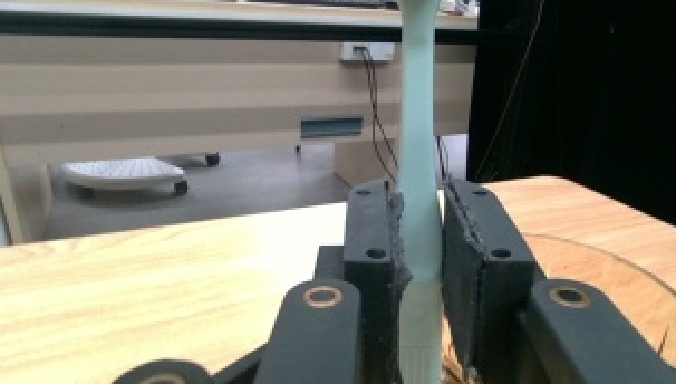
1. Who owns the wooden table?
The photo can't show that.
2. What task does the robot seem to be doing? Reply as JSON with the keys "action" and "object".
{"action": "gripping or handling", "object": "long pale green item"}
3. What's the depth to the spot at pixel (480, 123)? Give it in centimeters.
146 cm.
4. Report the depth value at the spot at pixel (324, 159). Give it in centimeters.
239 cm.
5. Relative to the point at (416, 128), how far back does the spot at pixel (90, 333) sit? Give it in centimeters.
18 cm.
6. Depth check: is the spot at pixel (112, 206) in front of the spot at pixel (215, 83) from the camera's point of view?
Nope.
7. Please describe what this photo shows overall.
A black two-fingered gripper is over a light wooden table, with a long pale green object standing upright between its jaws. A clear, round-edged item is on the table at the right. Behind are a beige desk with hanging cables, a white item on wheels on the grey floor, and a black area at the right.
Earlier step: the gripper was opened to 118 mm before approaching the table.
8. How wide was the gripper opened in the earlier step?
118 mm
